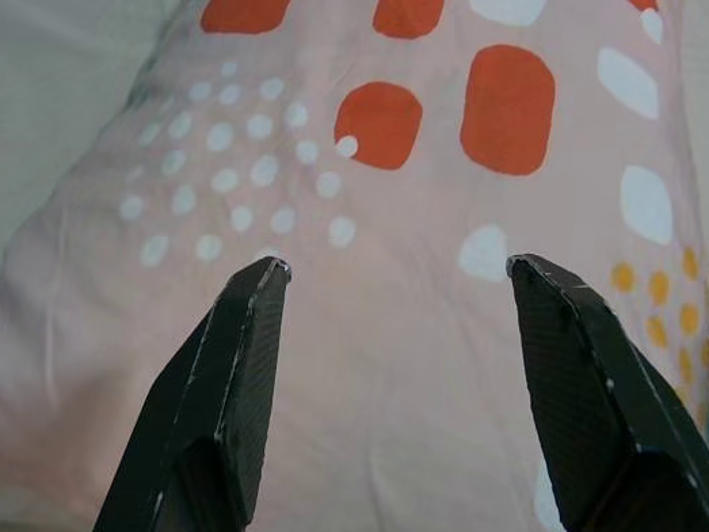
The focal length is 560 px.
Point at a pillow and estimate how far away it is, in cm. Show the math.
Position in the image: (396, 149)
Opposite edges: (34, 216), (697, 216)
Size in pixels = 697 - 34 = 663 px
Real size ≈ 32.2 cm
Depth = focal length · real size / size in pixels = 560 · 32.2 / 663 = 27.2 cm
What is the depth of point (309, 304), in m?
0.235
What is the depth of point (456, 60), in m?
0.283
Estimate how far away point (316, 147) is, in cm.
26.4
